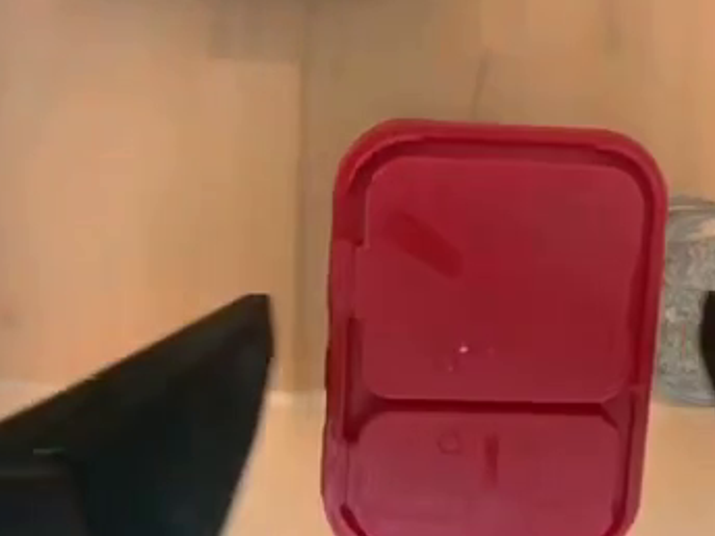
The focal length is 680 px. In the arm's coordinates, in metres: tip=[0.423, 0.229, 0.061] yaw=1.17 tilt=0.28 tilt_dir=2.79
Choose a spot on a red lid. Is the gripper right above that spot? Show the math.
Red lid: at (499, 229)
Spot straight below the gripper: (498, 323)
Offset right in the picture ≈ -0.001 m
Offset up in the picture ≈ 0.018 m
Picture right, in the arm's axes = (cos(yaw), sin(yaw)) = (cos(1.17), sin(1.17)) = (0.390, 0.921)
Picture up, in the arm's axes = (-sin(yaw), cos(yaw)) = (-0.921, 0.390)
Move = offset right × picture right + offset up × picture up = -0.001 × (0.390, 0.921) + 0.018 × (-0.921, 0.390) = (-0.017, 0.006) m
Target = tip + move = (0.423, 0.229) + (-0.017, 0.006) = (0.406, 0.235) m
Length of the move = √((-0.017)² + 0.006²) = 0.018 m
Lined up (within 0.02 m)? 0.018 < 0.02, so yes
